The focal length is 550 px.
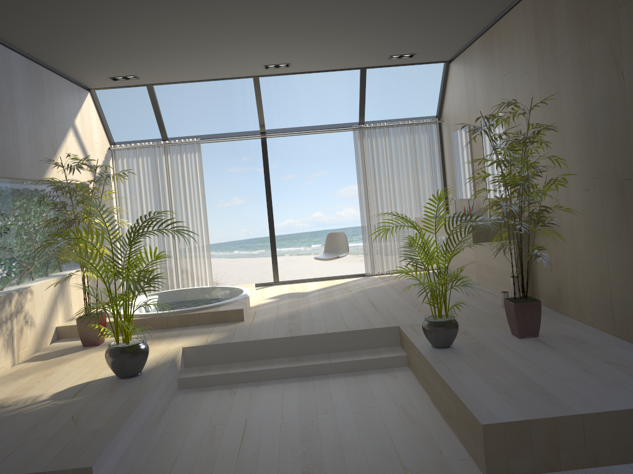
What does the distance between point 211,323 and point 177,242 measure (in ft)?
7.65

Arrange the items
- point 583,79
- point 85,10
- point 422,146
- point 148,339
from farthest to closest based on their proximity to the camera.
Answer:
point 422,146 > point 148,339 > point 85,10 > point 583,79

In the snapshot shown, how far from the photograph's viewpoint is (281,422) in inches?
142

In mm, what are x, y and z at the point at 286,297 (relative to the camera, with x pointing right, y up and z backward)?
(-366, -718, -6671)

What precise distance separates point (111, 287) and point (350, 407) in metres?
4.42

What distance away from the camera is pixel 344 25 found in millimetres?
5095

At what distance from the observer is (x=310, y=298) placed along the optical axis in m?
6.40

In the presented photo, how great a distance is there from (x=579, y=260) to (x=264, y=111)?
47.5 feet

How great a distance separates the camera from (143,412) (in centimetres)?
346

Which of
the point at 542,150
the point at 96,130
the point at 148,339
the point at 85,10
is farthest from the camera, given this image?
the point at 96,130

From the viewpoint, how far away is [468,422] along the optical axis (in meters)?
2.90

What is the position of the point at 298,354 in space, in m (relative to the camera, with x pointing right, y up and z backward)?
(-0.15, -0.99, -4.72)

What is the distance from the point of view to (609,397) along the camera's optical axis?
9.37 feet

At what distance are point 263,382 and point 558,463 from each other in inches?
91.4

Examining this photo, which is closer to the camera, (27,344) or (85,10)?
(85,10)

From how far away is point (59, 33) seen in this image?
15.2 feet

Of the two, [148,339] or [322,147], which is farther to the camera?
[322,147]

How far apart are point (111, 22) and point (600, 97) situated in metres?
3.82

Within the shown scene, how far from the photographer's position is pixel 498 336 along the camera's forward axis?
4.16m

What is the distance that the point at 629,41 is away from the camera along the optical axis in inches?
131

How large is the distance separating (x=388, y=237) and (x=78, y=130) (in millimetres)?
4162

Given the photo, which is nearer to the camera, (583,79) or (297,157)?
(583,79)

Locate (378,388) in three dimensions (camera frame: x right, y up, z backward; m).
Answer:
(0.45, -1.09, -4.05)
